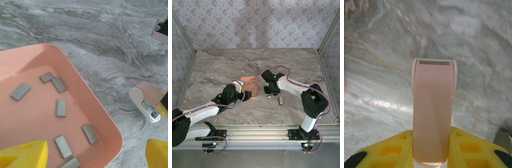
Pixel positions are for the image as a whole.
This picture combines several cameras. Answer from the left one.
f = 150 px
forward end effector travel left to the tray seen at (98,114) - 3.8 inches
camera range to the staples seen at (61,107) - 8.4 inches
TCP lateral offset to the tray seen at (98,114) - right 0.1 inches
lateral correction for the staples seen at (61,107) - left 2.0 inches
